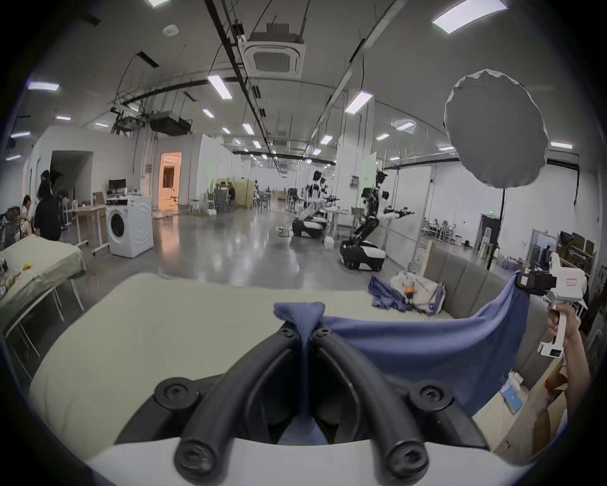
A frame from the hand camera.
What's the distance between pixel [358, 115] and pixel [171, 128]?
A) 6.1 feet B) 22.3 feet C) 11.6 feet
B)
Can you tell how far pixel [358, 115] is from the camera?
A) 16.9 feet B) 31.8 feet C) 60.0 feet D) 8.9 feet
A)
What's the camera's distance to pixel [385, 267]?
A) 9.5 feet B) 18.7 feet
A)
Looking from the camera, how much further away is pixel [359, 141] than pixel [263, 239]?
A) 6.0 feet B) 3.6 feet
A)
From this vantage point, how far off is pixel [235, 342]?
A) 1.9 feet B) 0.8 feet C) 1.3 feet D) 0.6 feet
A)
Estimate how far from the lens pixel [164, 248] is.
A) 7.9 feet B) 4.0 feet
A)
